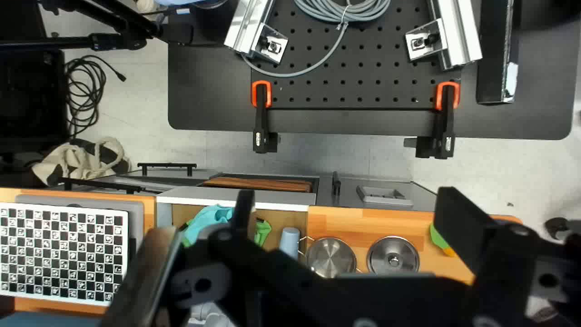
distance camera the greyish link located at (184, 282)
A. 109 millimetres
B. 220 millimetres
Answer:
A.
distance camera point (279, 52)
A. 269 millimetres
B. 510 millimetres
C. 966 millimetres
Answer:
B.
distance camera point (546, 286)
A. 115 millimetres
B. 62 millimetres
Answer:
A.
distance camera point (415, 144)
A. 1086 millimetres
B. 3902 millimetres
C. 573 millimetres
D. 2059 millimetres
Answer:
C.
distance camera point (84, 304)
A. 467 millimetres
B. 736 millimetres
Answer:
B.
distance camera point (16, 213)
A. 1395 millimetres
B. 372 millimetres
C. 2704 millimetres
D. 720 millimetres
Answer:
D.
